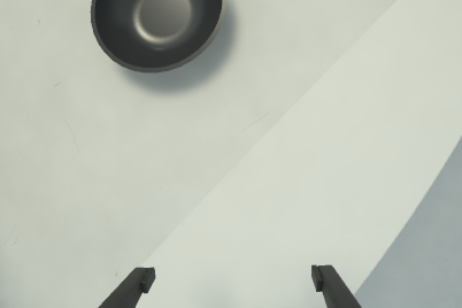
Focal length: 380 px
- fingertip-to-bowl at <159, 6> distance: 18 centimeters
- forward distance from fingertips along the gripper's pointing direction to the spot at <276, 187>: 10 centimeters
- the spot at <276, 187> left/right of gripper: Right
